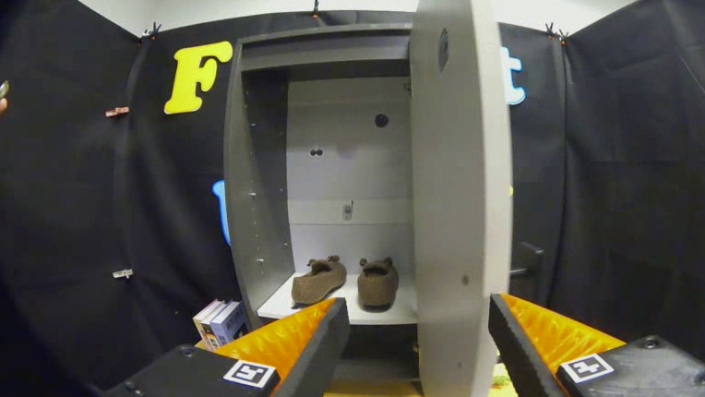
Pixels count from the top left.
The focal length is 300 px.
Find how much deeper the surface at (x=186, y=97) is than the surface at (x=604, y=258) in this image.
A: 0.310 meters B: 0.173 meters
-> B
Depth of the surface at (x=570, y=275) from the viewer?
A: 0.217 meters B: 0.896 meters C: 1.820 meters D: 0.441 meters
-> B
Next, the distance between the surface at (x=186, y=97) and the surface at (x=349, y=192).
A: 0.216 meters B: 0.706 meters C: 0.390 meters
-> B
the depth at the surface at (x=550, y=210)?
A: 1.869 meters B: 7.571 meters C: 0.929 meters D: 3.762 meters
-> C
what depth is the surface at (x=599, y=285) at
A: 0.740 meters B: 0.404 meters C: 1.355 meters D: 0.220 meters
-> A
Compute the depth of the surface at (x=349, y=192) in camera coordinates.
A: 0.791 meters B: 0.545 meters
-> A
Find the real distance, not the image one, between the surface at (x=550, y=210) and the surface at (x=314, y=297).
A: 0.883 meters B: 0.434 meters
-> A
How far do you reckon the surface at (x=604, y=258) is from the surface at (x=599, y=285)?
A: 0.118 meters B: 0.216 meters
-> A
